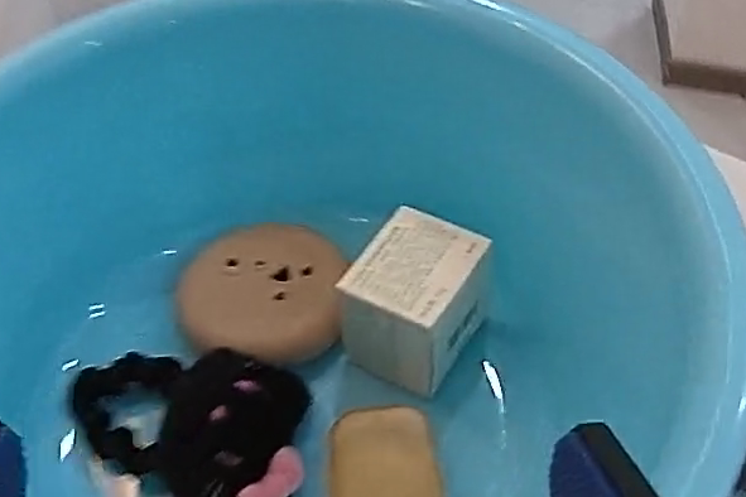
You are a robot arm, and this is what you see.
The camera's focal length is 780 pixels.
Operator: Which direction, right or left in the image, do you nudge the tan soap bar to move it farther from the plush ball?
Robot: right
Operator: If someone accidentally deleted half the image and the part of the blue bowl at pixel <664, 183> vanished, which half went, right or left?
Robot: right
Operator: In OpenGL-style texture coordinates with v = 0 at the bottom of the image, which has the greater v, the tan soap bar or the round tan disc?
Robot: the round tan disc
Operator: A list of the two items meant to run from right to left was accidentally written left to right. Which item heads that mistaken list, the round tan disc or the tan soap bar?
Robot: the round tan disc
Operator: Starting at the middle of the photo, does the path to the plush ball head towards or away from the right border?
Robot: away from
